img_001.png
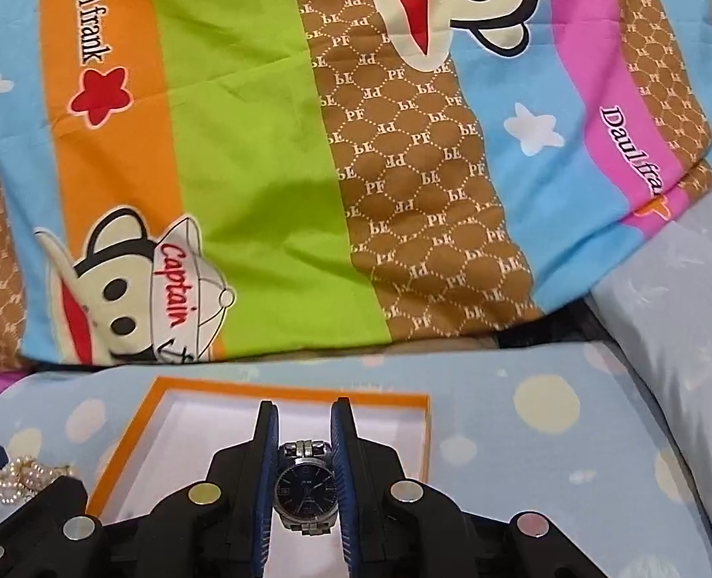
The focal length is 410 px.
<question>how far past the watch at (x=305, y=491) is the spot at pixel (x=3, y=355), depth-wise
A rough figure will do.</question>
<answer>275 mm</answer>
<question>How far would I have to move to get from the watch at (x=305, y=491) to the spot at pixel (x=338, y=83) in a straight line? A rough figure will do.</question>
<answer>356 mm</answer>
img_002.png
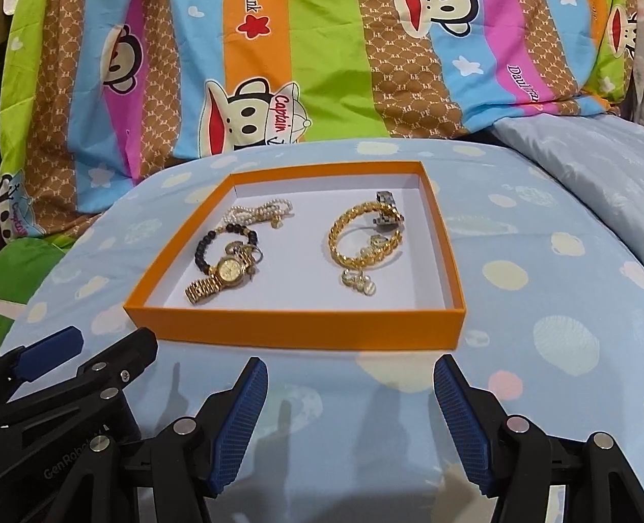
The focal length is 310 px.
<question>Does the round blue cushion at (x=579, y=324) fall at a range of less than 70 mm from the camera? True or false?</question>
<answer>False</answer>
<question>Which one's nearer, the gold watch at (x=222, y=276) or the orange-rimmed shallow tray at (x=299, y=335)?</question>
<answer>The orange-rimmed shallow tray</answer>
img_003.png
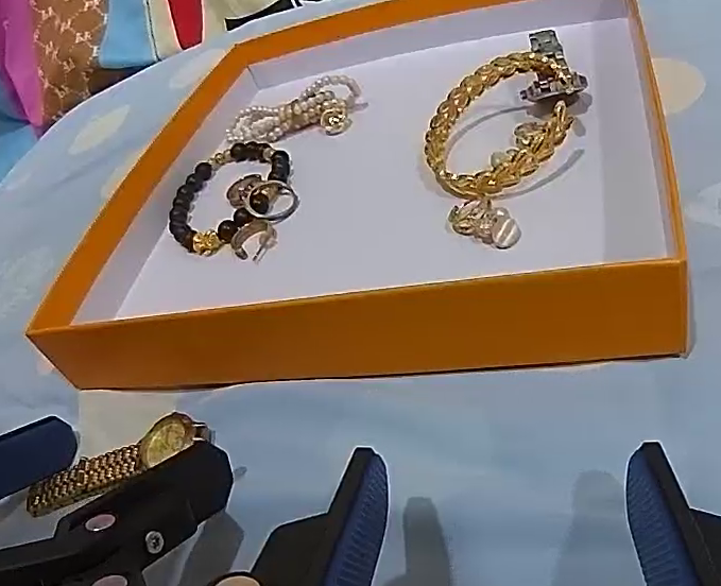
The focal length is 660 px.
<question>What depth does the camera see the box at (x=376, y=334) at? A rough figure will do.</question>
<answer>164 mm</answer>
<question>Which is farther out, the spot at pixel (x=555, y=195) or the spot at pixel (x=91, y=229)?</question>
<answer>The spot at pixel (x=91, y=229)</answer>
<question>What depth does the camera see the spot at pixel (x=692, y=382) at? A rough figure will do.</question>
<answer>139 mm</answer>
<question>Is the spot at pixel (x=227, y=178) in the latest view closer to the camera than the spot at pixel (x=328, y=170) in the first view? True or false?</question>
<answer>True</answer>
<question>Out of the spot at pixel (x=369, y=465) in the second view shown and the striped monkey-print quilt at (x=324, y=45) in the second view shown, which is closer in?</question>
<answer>The spot at pixel (x=369, y=465) in the second view shown</answer>
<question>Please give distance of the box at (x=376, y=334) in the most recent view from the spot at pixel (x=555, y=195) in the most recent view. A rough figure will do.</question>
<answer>82 mm</answer>
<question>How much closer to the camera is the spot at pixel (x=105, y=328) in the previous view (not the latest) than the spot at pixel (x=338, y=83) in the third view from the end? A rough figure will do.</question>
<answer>145 mm</answer>
